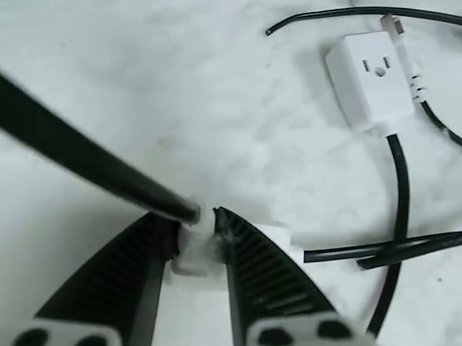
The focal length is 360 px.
- In the real world, how wide is the white plug at pixel 369,78?
(A) 3.7 cm
(B) 2.1 cm
- A
- At what distance from the camera does the white plug at pixel 369,78 appear?
(A) 18.1 cm
(B) 37.0 cm
- A
- What's your best estimate of how long the white plug at pixel 369,78 is?
(A) 5.3 cm
(B) 9.5 cm
(C) 3.0 cm
(D) 17.0 cm
- A
